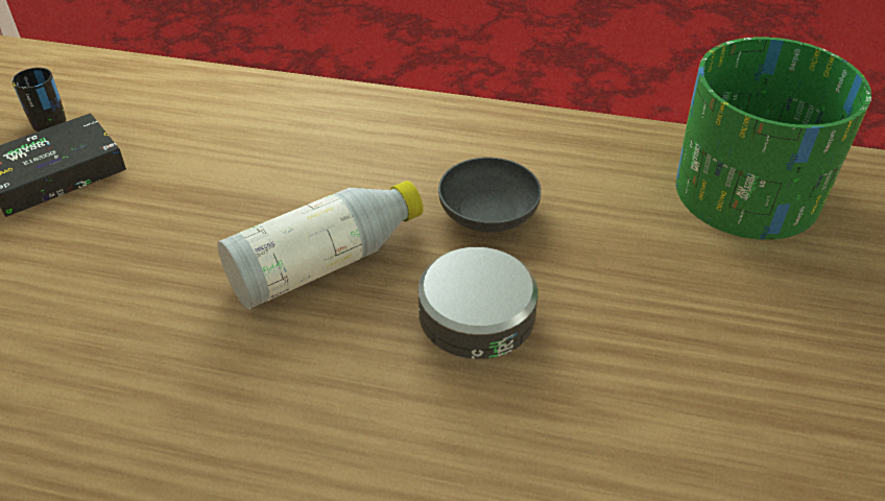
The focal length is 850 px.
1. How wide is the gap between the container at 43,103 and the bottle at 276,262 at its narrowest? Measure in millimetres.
272 mm
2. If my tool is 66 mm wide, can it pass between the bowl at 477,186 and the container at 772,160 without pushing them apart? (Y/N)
Y
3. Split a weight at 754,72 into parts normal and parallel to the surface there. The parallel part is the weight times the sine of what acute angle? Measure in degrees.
89°
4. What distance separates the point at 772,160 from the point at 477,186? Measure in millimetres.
236 mm
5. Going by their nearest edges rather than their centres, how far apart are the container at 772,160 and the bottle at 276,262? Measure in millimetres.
220 mm
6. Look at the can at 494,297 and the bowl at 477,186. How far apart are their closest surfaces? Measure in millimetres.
35 mm
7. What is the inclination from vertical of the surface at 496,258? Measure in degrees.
90°
